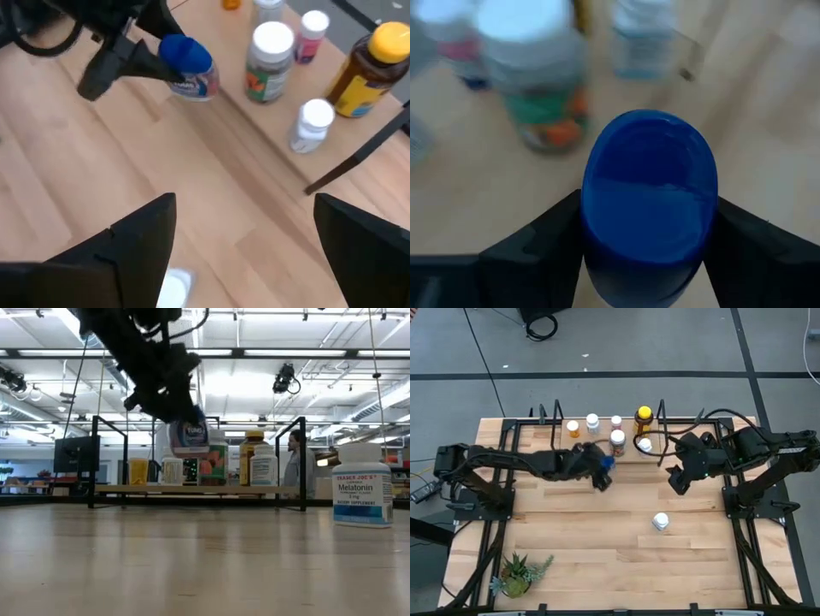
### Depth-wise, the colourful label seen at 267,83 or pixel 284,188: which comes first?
the colourful label seen at 267,83

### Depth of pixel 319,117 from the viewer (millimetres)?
332 millimetres

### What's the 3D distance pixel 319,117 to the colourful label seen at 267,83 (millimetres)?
89 millimetres

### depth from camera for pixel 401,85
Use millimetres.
1366 millimetres

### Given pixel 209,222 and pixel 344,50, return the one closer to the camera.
pixel 209,222

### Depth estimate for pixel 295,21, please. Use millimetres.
496 millimetres

